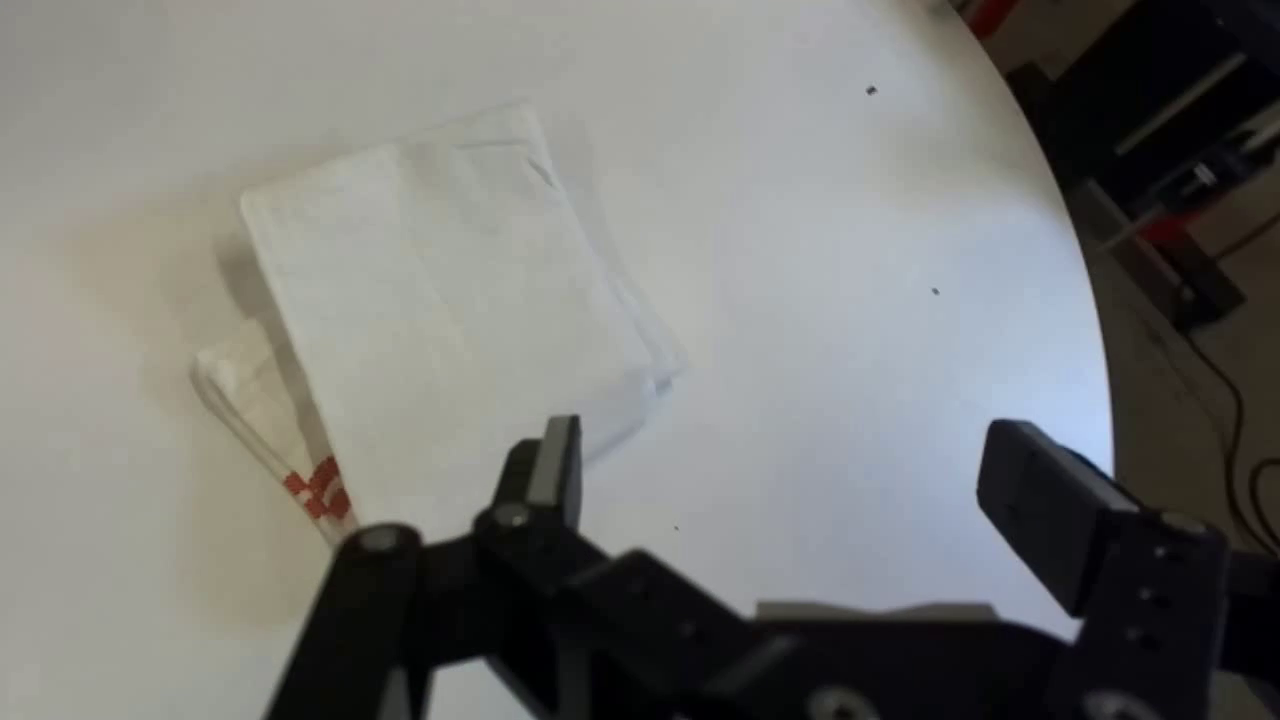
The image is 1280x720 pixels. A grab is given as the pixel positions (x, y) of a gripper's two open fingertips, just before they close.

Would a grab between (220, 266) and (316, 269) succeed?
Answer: Yes

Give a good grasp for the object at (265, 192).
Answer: [[237, 278], [306, 265]]

